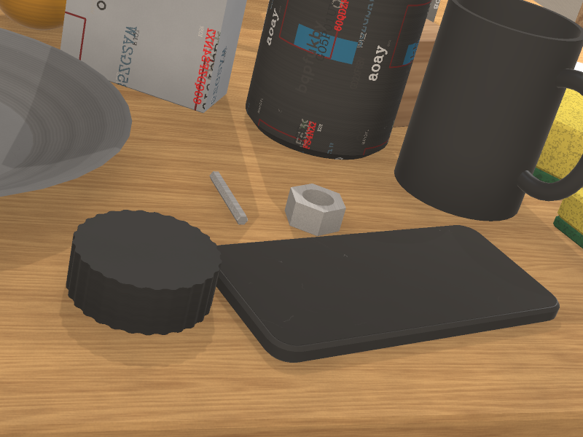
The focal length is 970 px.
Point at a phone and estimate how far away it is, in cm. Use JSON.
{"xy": [376, 290], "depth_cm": 42.3}
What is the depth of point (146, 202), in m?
0.46
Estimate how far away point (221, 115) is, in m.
0.57
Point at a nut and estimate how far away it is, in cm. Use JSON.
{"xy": [315, 209], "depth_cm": 46.6}
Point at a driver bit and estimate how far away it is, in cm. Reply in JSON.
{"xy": [229, 198], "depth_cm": 47.4}
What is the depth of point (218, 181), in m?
0.49
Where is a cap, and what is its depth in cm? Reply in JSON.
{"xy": [142, 272], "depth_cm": 36.9}
